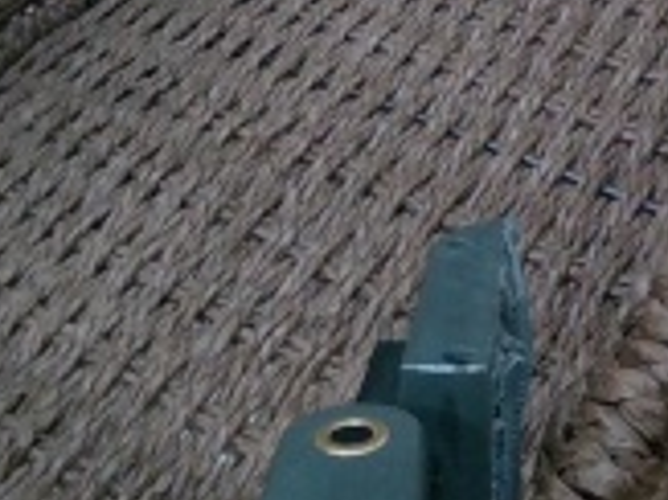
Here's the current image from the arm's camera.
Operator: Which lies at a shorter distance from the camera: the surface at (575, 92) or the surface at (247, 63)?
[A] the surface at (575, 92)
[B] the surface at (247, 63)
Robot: A
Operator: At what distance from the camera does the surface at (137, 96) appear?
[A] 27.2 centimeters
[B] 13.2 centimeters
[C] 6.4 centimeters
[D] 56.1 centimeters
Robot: A
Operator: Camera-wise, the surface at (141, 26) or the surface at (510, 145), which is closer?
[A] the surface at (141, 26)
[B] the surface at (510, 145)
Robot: B
